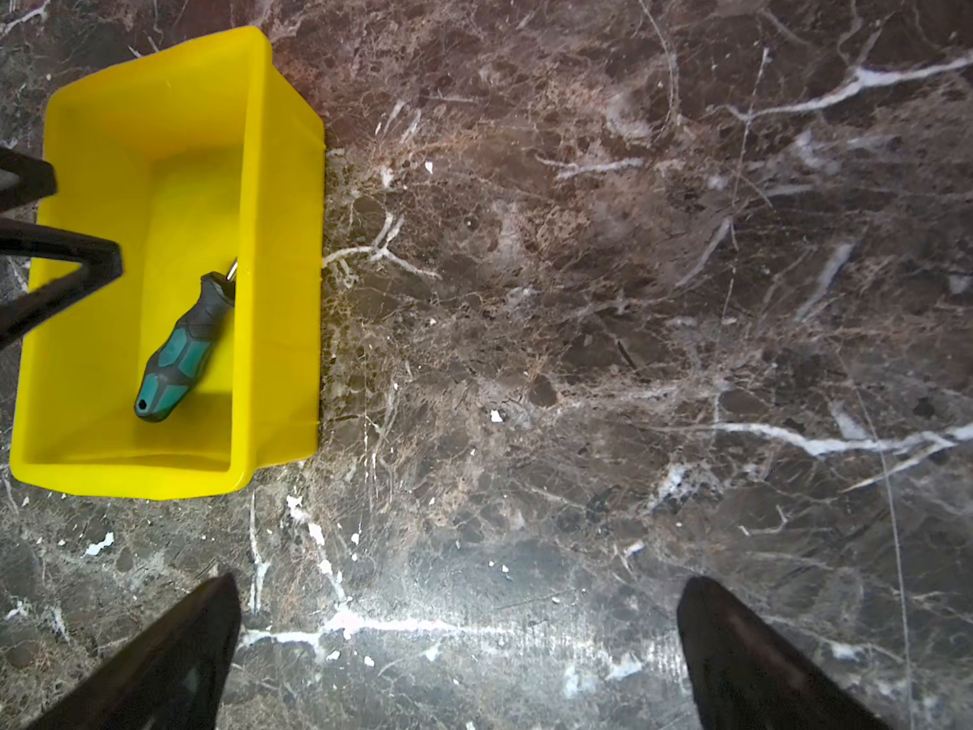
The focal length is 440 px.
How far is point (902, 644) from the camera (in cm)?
19.2
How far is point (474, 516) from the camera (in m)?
0.254
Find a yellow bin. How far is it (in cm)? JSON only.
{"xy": [181, 139], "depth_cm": 31.7}
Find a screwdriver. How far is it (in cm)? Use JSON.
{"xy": [177, 363], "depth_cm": 28.9}
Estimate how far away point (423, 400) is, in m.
0.271
